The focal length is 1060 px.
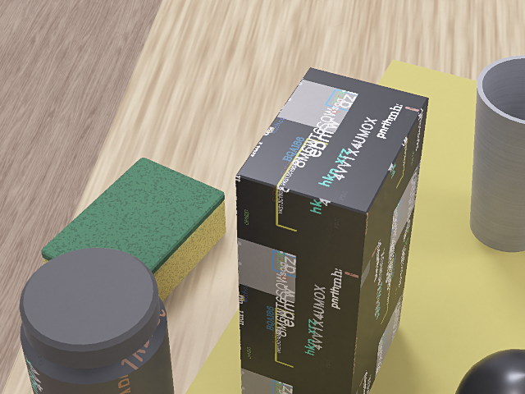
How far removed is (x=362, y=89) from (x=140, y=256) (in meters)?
0.181

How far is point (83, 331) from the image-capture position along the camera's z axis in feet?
1.407

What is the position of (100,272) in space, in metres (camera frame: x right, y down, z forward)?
(-0.069, 0.032, 0.453)

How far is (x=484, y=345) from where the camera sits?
2.008ft

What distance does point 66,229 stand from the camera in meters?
0.633

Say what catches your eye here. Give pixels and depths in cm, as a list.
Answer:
- jar (95, 326): 43.1 cm

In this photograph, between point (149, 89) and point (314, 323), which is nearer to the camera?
point (314, 323)

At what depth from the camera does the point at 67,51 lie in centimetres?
220.3

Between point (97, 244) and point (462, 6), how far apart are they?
40.5cm

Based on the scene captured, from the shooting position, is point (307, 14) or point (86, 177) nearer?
point (307, 14)

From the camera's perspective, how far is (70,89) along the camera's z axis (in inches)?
82.96

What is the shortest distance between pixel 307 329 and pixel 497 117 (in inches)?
6.84

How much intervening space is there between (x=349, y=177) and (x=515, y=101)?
0.732 ft

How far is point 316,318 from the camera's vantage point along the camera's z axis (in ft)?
1.666

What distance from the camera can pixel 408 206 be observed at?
54.0 centimetres

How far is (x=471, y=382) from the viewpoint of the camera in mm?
527

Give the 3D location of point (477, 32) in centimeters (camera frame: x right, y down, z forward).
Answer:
(17.2, -13.1, 84.4)

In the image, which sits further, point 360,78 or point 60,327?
point 360,78
